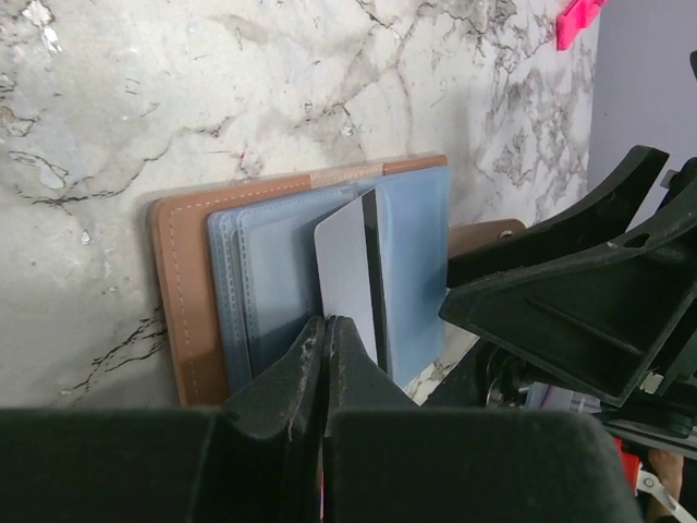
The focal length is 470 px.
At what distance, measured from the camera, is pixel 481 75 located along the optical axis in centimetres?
26.8

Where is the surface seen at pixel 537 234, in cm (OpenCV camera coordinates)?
(9.5, -1.3, 23.5)

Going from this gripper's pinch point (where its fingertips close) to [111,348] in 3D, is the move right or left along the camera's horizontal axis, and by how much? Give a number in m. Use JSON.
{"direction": "left", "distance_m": 0.050}

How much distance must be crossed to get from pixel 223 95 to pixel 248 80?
10 millimetres

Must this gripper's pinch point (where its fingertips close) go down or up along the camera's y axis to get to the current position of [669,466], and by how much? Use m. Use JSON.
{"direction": "down", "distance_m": 0.483}

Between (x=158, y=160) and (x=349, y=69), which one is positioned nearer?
(x=158, y=160)

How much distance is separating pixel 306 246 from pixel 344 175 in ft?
0.122

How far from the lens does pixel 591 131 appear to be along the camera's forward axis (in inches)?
22.71

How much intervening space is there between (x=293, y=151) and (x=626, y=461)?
1.365 metres

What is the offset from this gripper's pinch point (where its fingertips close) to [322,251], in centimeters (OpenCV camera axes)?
(-0.3, -2.4, 0.0)

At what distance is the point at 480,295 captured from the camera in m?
0.197

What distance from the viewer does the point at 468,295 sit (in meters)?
0.199

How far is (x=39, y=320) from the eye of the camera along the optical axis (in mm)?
97

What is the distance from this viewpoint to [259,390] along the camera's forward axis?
3.40 inches

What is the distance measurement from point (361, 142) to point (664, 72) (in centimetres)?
51.3

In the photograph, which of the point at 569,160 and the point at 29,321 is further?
the point at 569,160

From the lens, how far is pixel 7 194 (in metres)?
0.089

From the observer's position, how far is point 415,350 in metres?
0.220

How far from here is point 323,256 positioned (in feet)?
0.492

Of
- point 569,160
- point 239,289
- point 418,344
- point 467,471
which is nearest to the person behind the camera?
point 467,471

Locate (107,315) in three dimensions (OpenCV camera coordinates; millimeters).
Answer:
(-55, 12, 108)

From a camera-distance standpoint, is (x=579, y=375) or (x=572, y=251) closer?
(x=579, y=375)

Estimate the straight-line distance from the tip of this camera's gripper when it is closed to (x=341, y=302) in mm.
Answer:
15

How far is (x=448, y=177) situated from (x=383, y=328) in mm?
84

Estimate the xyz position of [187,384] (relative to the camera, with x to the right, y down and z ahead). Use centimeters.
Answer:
(-4.2, 3.2, 12.2)

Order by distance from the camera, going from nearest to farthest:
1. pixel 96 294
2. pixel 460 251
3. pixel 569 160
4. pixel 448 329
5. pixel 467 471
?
pixel 467 471 → pixel 96 294 → pixel 460 251 → pixel 448 329 → pixel 569 160

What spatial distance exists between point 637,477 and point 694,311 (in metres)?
1.263
